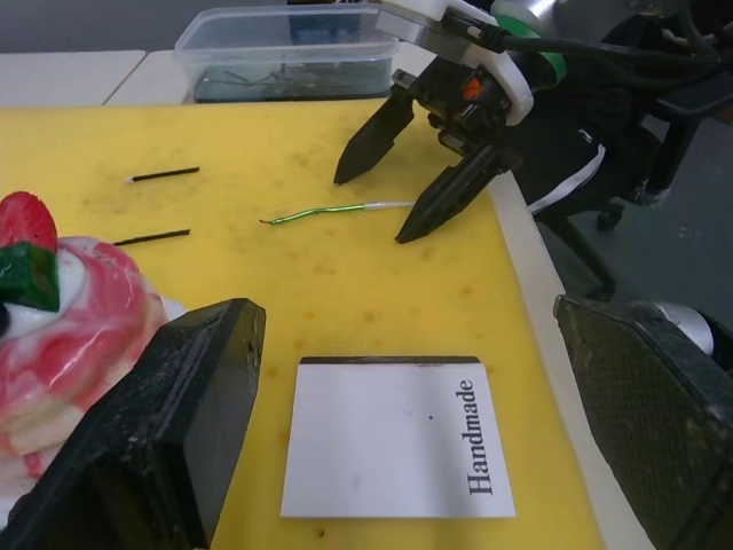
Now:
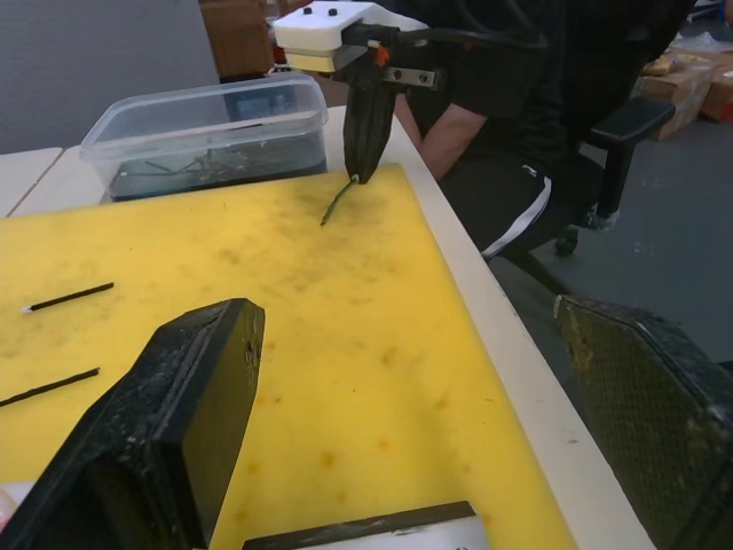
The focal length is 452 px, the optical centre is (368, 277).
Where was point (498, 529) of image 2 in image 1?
[497, 378]
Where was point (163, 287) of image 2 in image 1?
[241, 176]
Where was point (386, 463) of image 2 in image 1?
[415, 325]
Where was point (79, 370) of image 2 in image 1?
[173, 229]
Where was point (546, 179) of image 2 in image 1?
[601, 146]
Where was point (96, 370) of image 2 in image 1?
[187, 231]
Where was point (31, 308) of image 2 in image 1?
[133, 179]
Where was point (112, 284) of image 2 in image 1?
[198, 169]
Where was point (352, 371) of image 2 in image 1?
[395, 259]
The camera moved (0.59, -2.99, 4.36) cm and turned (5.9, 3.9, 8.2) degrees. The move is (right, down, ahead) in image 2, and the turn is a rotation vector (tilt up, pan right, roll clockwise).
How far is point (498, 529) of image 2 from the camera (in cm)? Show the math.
Same point in image 1: (497, 378)
Lens distortion: small
Corrected for the turn = (497, 378) rotated by (-5.9, -3.9, -8.2) degrees = (484, 408)
Parallax in y = 408 - 529 = -121 px
Pixels from centre = 408 - 277 = 131 px
Depth = (focal length × move down - pixels from centre × move ahead) / parallax = (452 × (-2.99) - 131 × 4.36) / (-121) = (-1351.48 - 571.16) / (-121) = -1922.64 / (-121) = 15.9 cm
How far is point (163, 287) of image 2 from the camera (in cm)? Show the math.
Same point in image 1: (241, 176)
Lens distortion: small
Corrected for the turn = (241, 176) rotated by (-5.9, -3.9, -8.2) degrees = (199, 243)
Parallax in y = 243 - 287 = -44 px
Pixels from centre = 243 - 277 = -34 px
Depth = (focal length × move down - pixels from centre × move ahead) / parallax = (452 × (-2.99) - (-34) × 4.36) / (-44) = (-1351.48 - (-148.24)) / (-44) = -1203.24 / (-44) = 27.3 cm
